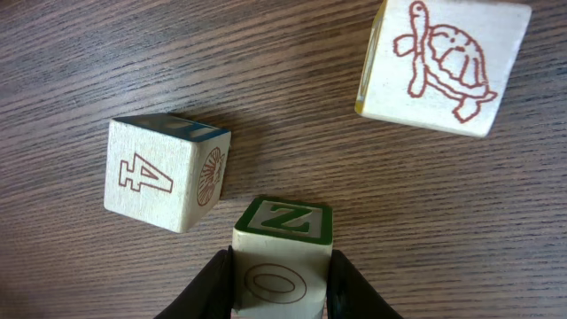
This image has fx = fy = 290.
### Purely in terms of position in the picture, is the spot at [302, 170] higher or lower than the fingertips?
The spot at [302, 170] is higher in the picture.

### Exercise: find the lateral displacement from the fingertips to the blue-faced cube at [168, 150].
About 3 cm left.

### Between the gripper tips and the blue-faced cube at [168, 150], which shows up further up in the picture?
The blue-faced cube at [168, 150] is further up in the picture.

